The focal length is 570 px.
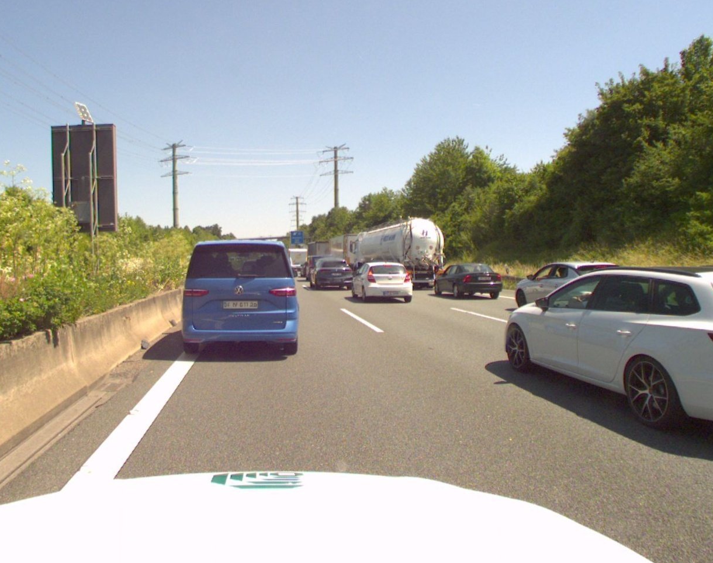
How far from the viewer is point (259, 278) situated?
8537mm

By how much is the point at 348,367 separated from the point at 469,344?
3.21 meters

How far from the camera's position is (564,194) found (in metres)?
40.1

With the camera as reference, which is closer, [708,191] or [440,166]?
[708,191]

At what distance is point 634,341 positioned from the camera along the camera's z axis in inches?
232

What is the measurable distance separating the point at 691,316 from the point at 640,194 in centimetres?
3159

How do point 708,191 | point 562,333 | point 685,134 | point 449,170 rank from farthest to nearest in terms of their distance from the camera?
point 449,170
point 685,134
point 708,191
point 562,333

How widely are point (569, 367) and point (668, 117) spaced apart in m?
34.4

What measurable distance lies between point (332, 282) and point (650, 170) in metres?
18.0

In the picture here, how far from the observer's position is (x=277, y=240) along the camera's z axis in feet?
30.1

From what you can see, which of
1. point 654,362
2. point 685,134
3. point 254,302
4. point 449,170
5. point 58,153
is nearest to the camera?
point 654,362

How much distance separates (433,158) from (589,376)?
67.7m

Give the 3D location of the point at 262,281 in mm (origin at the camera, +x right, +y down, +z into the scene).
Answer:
(-1501, -8, 8556)

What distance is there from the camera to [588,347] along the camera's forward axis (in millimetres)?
6596

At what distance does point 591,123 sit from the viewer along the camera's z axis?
39344mm

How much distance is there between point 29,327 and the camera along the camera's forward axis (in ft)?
17.7

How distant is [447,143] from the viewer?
237 feet

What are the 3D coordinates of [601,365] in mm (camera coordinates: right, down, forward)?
(2388, 832, 6390)

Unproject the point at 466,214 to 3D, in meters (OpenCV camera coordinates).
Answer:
(10.34, -6.78, 59.98)

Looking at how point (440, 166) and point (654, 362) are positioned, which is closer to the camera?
point (654, 362)

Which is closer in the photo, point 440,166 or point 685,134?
point 685,134

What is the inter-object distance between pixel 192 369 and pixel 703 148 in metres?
36.3

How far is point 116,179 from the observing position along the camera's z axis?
34.5 feet
